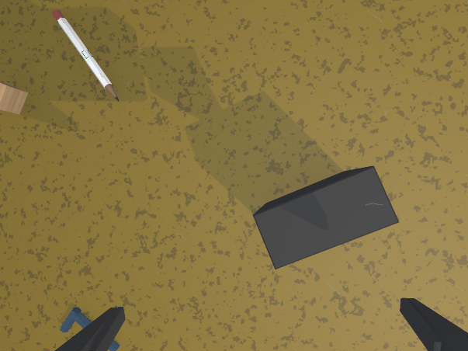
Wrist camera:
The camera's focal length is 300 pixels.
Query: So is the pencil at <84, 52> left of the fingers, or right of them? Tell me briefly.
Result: The pencil at <84, 52> is positioned to the gripper's left.
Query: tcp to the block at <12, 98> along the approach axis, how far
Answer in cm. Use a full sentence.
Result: The gripper's remaining advance to be level with the block at <12, 98> is 16.9 centimeters.
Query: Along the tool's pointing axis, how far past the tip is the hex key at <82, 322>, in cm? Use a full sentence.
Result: Ignoring sideways offset, the hex key at <82, 322> is ahead of the fingertips along the gripper's axis by 11.8 centimeters.
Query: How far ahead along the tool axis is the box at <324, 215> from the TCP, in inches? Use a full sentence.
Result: The gripper's remaining advance to be level with the box at <324, 215> is 1.7 inches.
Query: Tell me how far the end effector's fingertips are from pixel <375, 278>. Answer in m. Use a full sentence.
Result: From the end effector fingertips to pixel <375, 278> it is 0.151 meters.
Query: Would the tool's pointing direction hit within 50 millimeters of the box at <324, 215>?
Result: Yes
